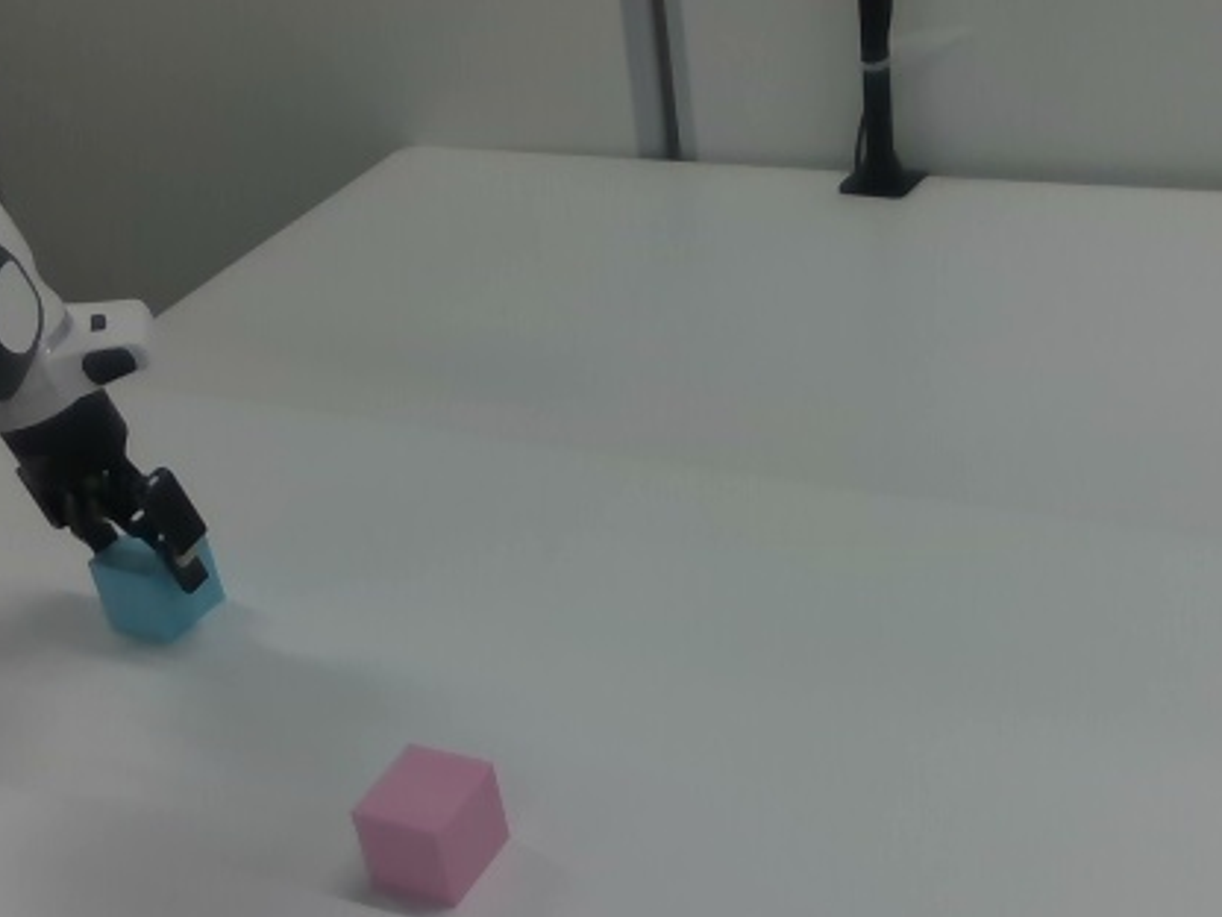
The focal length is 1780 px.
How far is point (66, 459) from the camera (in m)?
1.204
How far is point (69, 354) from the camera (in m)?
1.163
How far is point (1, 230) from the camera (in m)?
1.125
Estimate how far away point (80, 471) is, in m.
1.212
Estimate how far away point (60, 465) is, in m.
1.206
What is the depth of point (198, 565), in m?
1.279
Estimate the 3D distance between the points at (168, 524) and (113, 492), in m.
0.046
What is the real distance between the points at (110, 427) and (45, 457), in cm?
4.8
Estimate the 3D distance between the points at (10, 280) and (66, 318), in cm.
9.7
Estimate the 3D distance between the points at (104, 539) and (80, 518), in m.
0.041
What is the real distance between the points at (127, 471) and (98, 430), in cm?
4.0
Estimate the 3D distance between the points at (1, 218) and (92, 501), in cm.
21.0
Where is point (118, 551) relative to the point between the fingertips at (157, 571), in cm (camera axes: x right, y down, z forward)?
-3.4, -1.5, 2.0
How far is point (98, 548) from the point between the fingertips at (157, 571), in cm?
4.8
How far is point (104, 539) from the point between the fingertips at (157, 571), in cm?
4.8
